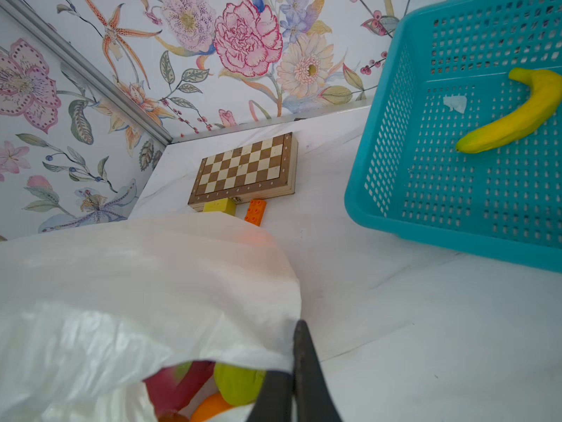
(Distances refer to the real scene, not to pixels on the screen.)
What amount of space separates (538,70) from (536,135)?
3.64 inches

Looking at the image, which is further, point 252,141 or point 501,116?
point 252,141

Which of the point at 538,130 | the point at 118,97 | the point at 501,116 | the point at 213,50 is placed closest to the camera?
the point at 538,130

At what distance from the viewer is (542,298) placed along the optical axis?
0.756 feet

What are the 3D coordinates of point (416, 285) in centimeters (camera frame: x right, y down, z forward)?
(16.7, 8.5, 28.5)

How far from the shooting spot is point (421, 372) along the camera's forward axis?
0.252 m

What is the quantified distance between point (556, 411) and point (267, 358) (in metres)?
0.290

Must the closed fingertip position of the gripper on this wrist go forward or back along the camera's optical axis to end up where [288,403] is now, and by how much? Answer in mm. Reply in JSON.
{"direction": "back", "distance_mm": 36}

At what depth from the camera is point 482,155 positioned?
0.306 meters

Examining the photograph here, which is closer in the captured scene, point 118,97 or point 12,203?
point 12,203

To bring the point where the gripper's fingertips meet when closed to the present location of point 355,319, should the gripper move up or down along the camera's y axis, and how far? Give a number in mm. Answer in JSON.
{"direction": "down", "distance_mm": 82}

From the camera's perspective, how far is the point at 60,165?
59.8 centimetres

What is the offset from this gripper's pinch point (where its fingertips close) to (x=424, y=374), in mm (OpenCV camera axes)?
(149, 115, 153)

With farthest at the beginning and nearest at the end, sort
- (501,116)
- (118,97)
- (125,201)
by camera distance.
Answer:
1. (125,201)
2. (118,97)
3. (501,116)

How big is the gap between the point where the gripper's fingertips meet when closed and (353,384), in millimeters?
240

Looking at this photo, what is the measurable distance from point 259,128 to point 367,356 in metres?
0.488

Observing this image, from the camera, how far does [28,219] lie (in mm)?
557

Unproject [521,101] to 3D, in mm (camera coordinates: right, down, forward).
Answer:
(340, -145, 311)

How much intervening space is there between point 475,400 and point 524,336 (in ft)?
0.249

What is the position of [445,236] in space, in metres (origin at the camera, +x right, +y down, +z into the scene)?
(0.144, 0.020, 0.200)

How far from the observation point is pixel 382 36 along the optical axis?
1.272 feet

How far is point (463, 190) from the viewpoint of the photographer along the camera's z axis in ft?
0.993

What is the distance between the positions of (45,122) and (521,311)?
912 millimetres

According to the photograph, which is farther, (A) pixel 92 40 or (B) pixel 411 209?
(A) pixel 92 40

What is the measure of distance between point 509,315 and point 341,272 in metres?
0.179

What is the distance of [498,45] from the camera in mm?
324

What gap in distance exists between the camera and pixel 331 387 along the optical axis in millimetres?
284
